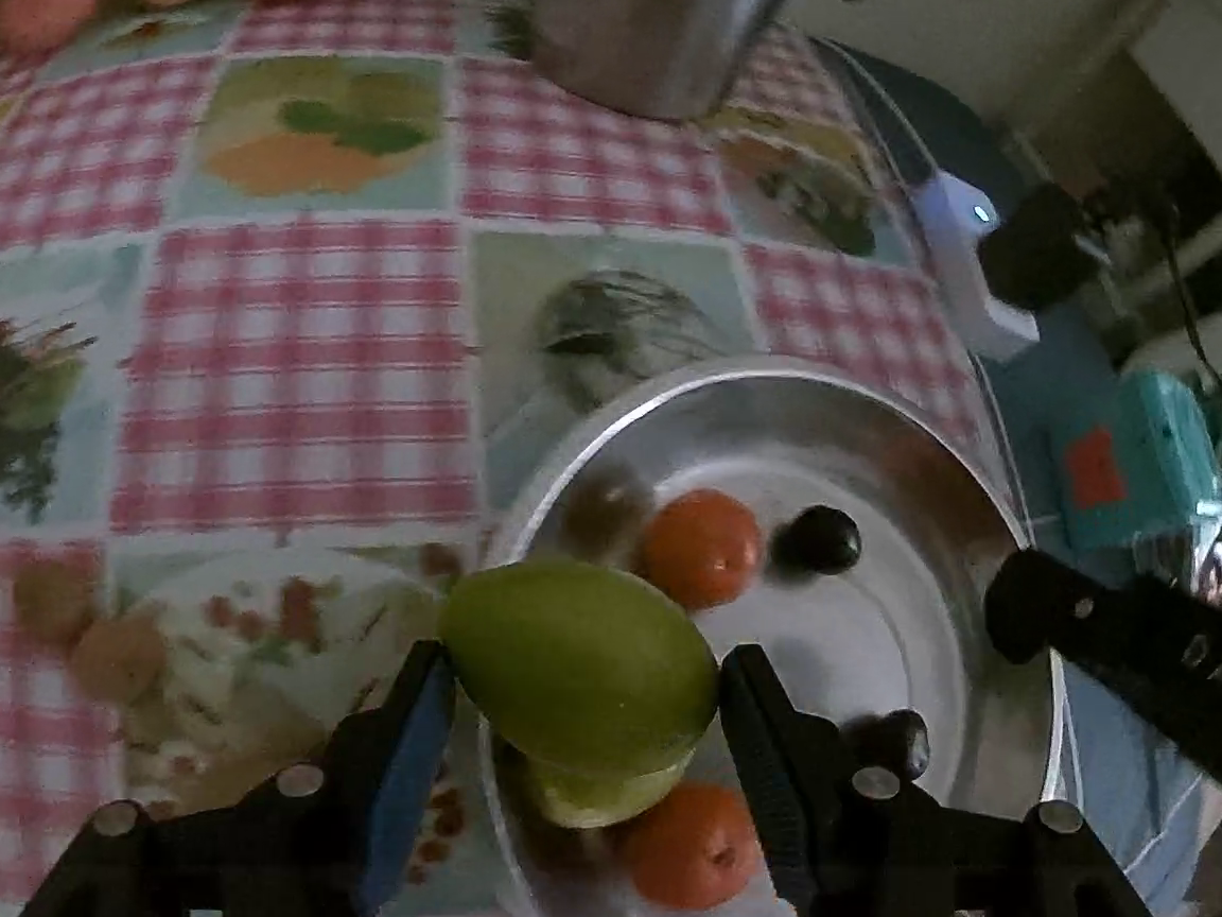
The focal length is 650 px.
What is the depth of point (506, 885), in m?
0.137
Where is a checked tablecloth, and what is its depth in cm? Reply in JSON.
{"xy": [303, 352], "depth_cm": 20.2}
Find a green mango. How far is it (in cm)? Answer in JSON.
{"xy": [579, 659], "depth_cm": 10.2}
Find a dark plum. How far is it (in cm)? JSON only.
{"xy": [819, 539], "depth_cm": 20.9}
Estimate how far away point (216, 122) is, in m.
0.223
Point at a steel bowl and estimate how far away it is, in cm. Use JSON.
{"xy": [917, 428], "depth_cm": 22.3}
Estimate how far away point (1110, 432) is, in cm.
24.9
